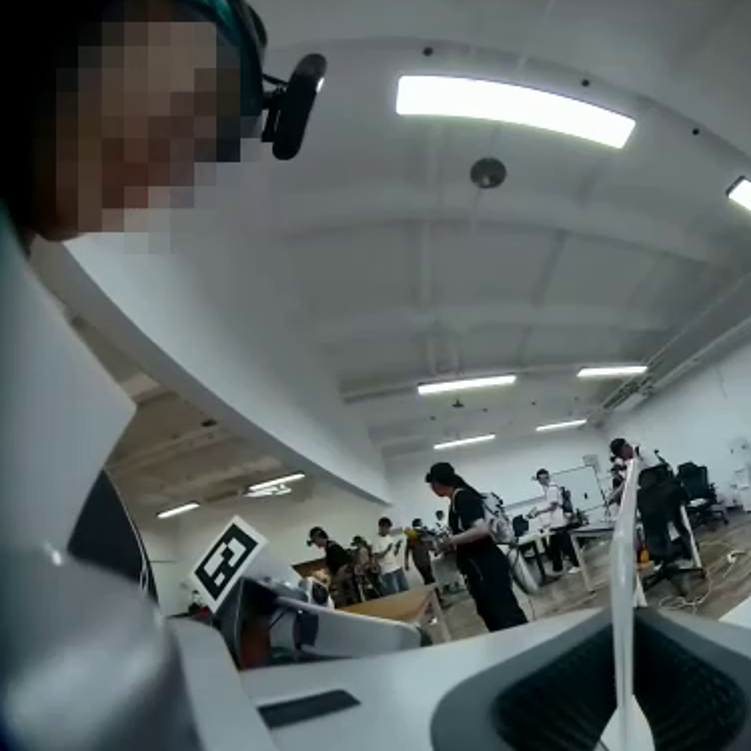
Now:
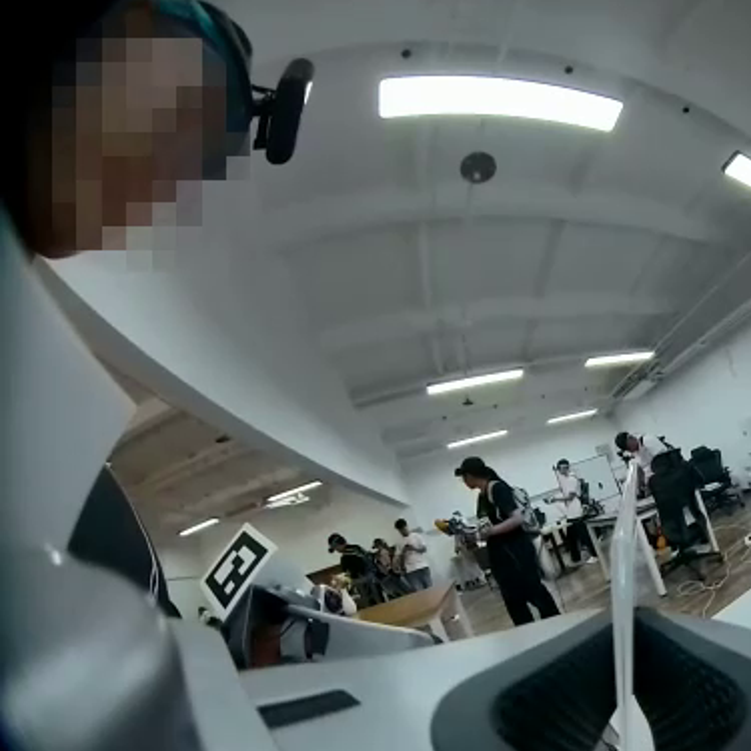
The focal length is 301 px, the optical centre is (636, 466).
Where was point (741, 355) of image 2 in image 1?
[733, 374]
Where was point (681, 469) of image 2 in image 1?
[670, 483]
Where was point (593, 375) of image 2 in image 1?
[585, 385]
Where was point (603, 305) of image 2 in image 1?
[600, 317]
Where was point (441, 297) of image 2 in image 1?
[440, 298]
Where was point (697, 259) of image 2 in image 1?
[695, 278]
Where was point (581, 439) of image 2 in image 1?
[568, 448]
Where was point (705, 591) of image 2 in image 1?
[687, 607]
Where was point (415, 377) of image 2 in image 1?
[407, 376]
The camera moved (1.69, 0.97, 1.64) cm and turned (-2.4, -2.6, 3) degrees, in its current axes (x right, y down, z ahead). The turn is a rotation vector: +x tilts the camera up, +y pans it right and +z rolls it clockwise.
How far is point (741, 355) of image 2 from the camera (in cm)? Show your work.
Same point in image 1: (733, 374)
Lens distortion: small
With the camera's turn undone = (733, 374) rotated by (2.4, 2.6, -3) degrees = (744, 353)
Shift in x = 744 − 741 = 3 px, too small to triangulate
Depth by eye ≈ 491.0 cm
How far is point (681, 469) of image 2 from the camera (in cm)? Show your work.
Same point in image 1: (670, 483)
Lens distortion: small
With the camera's turn undone = (670, 483) rotated by (2.4, 2.6, -3) degrees = (684, 468)
Shift in x = 684 − 681 = 3 px, too small to triangulate
Depth by eye ≈ 273.2 cm
